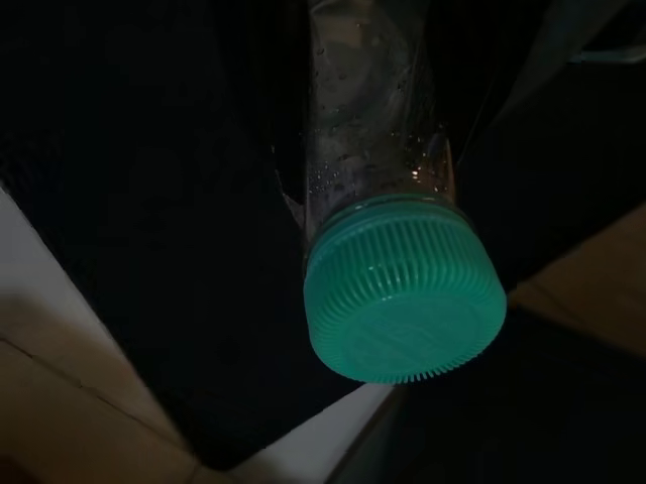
[request] How wide should I open the fingers to get around the green ribbed cap at pixel (407, 299)?
[reply] 3.3 cm
[request] Let me know the depth of the green ribbed cap at pixel (407, 299).
[reply] 6.3 cm
